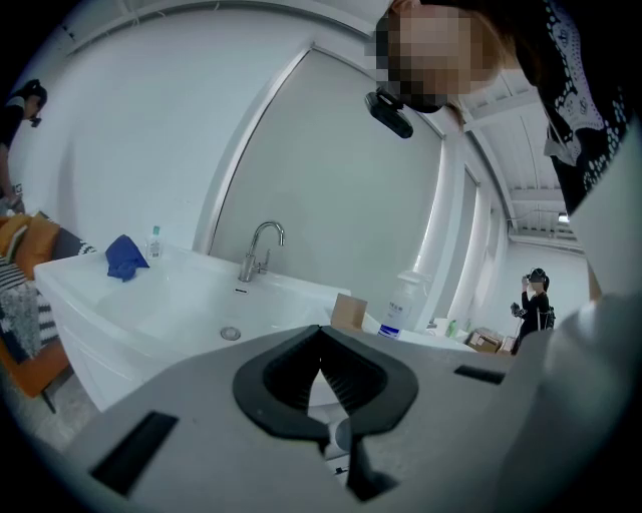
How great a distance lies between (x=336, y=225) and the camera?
3.056ft

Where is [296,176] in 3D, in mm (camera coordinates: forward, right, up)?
(805, -132, 448)

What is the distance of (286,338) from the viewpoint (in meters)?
0.087

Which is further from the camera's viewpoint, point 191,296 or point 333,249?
point 333,249

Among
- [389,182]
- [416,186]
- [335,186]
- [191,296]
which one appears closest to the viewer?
[191,296]

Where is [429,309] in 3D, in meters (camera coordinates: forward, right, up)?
(1.172, 1.009, -0.496)

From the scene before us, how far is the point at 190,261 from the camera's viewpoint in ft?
1.674

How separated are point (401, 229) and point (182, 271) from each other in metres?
1.382

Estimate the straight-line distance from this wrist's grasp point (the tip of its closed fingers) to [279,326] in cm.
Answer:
51.6

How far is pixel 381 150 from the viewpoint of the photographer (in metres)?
0.955

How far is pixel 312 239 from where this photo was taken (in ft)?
2.935

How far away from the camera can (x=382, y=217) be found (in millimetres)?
1042

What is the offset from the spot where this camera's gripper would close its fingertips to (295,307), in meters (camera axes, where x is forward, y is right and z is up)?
(0.486, -0.107, -0.159)

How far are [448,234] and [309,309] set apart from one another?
1.361 metres

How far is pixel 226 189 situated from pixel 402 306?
0.917 meters

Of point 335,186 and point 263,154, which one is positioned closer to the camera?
point 263,154

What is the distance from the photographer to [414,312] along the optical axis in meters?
1.188

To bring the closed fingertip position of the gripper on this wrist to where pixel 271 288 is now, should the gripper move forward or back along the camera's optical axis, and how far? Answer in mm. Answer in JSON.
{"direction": "forward", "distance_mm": 503}

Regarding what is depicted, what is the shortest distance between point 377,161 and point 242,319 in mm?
1239

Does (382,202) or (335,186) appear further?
(382,202)

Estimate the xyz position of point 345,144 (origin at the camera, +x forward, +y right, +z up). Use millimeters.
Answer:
(863, 170, 727)

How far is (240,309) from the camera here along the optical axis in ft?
1.664

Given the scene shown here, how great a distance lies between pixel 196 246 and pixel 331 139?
978 mm

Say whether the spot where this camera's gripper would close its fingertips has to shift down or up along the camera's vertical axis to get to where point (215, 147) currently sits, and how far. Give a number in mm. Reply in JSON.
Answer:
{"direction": "up", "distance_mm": 524}

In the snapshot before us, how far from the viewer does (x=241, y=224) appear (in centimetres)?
75.2

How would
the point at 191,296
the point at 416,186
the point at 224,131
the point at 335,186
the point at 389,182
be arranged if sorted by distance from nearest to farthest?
the point at 191,296 < the point at 224,131 < the point at 335,186 < the point at 389,182 < the point at 416,186

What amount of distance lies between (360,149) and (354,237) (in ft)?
2.031
